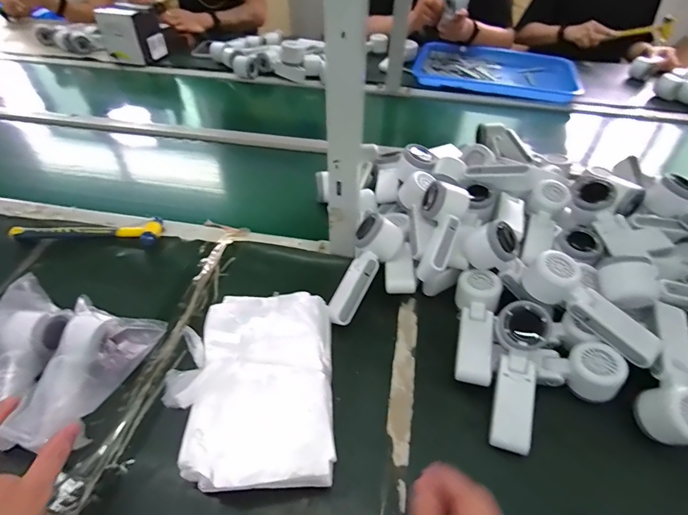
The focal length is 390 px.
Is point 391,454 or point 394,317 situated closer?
point 391,454

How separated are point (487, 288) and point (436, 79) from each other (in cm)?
83.9

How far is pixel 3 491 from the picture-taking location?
303mm

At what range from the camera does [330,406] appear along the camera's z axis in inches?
17.34

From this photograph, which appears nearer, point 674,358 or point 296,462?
point 296,462

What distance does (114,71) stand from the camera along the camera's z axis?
1.24 m

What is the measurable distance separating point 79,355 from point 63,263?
0.24m

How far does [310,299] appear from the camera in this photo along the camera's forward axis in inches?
20.85

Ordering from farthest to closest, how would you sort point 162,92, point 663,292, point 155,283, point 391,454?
point 162,92
point 155,283
point 663,292
point 391,454

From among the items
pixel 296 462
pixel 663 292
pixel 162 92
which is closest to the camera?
pixel 296 462

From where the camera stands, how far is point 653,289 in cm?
47.8

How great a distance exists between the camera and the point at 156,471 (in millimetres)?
425

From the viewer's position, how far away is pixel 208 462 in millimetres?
377

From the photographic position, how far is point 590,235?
1.846 feet

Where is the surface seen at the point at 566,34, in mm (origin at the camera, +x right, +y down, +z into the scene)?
(769, -771, 1343)

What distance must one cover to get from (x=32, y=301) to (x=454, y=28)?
124.4cm

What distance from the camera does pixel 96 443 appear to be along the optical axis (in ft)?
1.45

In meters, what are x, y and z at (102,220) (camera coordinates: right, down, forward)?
(-0.452, -0.069, 0.729)

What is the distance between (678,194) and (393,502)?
1.987 feet

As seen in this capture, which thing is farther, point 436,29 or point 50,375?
point 436,29

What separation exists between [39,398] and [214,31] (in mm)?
1385

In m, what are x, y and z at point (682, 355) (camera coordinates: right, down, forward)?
(0.397, 0.115, 0.456)

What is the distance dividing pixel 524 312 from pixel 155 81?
4.172 ft
